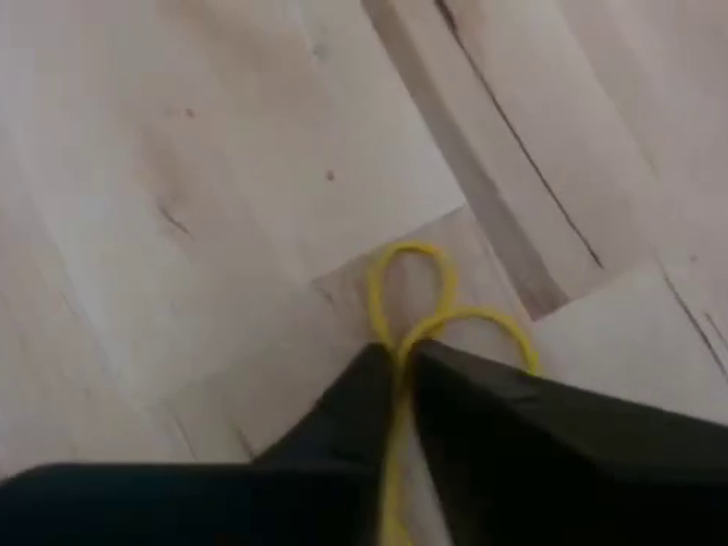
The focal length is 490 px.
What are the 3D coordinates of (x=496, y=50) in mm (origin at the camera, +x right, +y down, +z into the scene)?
(28, -47, 104)

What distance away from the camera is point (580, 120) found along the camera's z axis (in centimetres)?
10.3

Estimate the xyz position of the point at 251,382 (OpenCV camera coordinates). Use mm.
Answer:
(-22, 21, 94)

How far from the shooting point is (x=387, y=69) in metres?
0.102

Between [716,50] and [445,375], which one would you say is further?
[716,50]

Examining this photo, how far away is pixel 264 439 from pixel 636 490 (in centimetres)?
6.7

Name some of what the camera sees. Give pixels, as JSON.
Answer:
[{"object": "yellow band", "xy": [416, 310]}]

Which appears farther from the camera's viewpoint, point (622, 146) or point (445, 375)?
point (622, 146)

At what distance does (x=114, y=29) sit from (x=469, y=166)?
7.8 cm

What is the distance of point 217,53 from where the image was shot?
0.328ft

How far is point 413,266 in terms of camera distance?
9.8cm

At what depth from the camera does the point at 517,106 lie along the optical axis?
0.337 feet

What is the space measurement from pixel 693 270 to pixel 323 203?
0.077m

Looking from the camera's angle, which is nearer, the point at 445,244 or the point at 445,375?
the point at 445,375

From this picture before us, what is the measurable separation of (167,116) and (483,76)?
65 mm

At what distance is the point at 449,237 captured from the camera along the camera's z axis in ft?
0.326

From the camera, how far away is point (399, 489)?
0.309 feet

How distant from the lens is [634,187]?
0.103 metres
